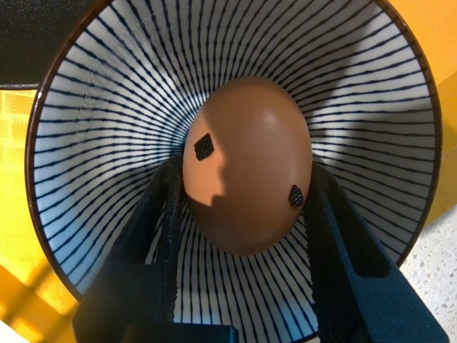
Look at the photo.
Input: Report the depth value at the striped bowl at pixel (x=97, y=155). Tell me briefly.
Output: Its depth is about 106 millimetres.
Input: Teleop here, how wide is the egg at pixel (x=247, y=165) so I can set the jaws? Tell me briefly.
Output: 38 millimetres or so.
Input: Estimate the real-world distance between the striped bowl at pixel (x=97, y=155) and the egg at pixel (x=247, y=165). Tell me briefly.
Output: Best guess: 50 millimetres.
